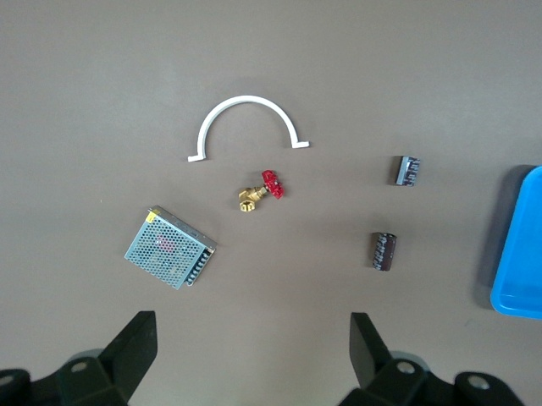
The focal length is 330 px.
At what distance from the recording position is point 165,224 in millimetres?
552

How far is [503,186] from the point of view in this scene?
555mm

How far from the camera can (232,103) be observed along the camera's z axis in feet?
1.742

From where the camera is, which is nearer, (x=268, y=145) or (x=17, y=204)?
(x=268, y=145)

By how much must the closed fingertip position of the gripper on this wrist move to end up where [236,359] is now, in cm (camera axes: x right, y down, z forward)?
(-6.2, 23.9, 47.7)

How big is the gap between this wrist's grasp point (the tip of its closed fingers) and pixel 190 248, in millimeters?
418

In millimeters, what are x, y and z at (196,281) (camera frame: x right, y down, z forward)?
(-144, 139, 609)

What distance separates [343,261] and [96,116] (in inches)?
19.53

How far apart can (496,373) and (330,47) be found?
0.677 m

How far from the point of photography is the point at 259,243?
59.0 cm

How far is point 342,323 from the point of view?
0.618 meters

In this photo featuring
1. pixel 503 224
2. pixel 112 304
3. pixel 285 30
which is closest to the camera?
pixel 285 30

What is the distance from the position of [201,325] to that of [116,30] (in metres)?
0.534

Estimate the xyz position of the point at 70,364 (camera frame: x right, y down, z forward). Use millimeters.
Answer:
(-65, 51, 105)

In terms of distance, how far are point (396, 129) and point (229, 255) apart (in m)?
0.360

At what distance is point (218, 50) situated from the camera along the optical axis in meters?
0.524

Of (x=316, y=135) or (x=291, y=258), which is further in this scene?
(x=291, y=258)

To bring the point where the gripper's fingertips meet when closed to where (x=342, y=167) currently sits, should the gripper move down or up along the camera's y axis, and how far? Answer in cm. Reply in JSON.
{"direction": "up", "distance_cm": 12.8}

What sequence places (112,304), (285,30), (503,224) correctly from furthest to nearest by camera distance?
(112,304) > (503,224) > (285,30)

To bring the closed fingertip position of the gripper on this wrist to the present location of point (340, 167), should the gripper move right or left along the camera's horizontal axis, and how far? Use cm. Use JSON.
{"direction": "right", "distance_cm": 12.3}

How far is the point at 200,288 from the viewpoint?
61.2 centimetres

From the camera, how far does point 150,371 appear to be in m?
0.655

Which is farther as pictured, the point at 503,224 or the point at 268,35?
the point at 503,224

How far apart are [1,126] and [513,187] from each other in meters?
0.884

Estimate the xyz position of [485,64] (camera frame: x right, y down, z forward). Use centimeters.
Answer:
(33.6, -22.5, 51.6)

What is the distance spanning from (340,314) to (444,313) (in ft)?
0.629

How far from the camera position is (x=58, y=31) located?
0.526 metres
